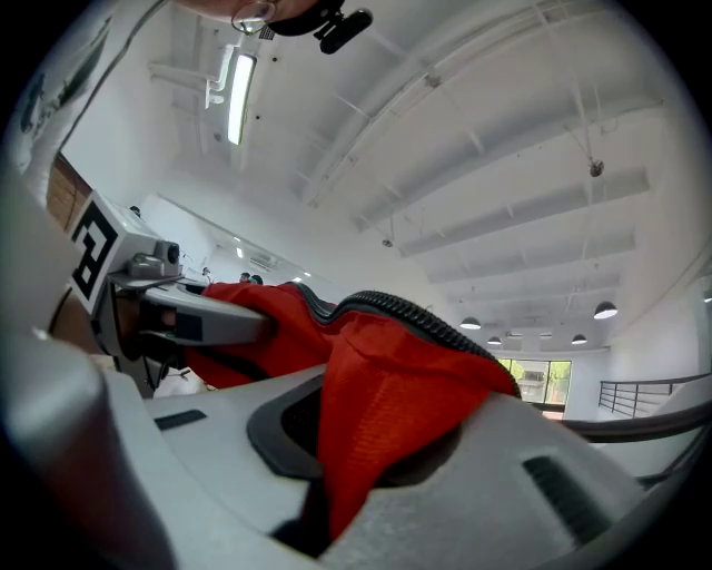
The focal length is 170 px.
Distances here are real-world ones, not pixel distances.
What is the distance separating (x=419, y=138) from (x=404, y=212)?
152.0 cm

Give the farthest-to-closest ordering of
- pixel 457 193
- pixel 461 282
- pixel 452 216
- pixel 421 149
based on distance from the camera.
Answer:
pixel 461 282 > pixel 452 216 > pixel 457 193 > pixel 421 149

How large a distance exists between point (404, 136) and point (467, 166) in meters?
0.980

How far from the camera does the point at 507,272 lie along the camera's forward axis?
3405 mm

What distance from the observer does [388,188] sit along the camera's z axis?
2.746 meters

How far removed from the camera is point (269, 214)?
3029 millimetres

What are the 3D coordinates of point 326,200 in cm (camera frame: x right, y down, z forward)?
(-64.1, -172.5, 331.7)

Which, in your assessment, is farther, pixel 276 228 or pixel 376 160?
pixel 276 228

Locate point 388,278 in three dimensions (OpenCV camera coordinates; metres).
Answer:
(0.872, -0.116, 4.591)

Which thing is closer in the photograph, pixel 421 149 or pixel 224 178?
pixel 421 149

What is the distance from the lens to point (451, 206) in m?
2.763

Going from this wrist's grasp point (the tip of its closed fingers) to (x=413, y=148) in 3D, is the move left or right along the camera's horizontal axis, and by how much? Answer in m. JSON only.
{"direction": "right", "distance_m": 0.803}

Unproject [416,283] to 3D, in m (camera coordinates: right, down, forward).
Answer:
(1.856, 0.007, 5.106)

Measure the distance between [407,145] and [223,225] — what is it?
11.131ft

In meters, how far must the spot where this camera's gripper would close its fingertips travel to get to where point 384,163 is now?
2.962

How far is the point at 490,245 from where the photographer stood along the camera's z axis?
10.433 feet

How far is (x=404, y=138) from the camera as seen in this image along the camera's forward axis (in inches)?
73.14

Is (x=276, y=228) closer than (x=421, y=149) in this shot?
No

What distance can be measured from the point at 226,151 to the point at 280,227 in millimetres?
1869

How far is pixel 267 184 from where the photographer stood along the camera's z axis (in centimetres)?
292.3

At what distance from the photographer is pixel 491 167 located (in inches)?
65.22

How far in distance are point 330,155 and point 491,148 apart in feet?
7.388

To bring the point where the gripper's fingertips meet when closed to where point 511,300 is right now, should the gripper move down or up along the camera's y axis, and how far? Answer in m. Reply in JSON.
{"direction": "down", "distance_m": 0.461}

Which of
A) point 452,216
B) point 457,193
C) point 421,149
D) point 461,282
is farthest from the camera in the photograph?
point 461,282

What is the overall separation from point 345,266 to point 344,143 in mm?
2518

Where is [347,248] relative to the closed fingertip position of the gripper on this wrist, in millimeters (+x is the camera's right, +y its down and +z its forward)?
(-215, -861, 3821)

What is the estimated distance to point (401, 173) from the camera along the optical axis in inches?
94.96
